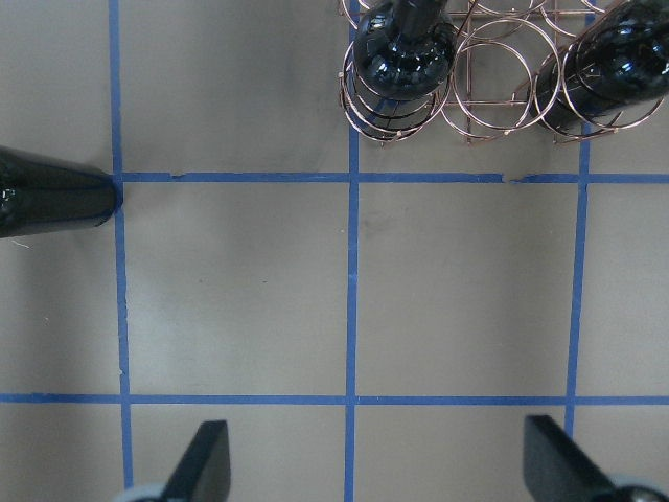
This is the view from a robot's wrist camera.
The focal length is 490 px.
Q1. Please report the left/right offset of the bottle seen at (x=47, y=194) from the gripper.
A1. 240 millimeters to the left

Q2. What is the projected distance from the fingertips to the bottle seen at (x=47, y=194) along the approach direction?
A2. 230 millimeters

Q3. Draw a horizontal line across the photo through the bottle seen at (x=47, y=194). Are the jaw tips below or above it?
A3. below

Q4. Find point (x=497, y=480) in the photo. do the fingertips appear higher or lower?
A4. higher

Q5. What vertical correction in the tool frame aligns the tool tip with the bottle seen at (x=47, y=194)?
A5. 78 millimeters up

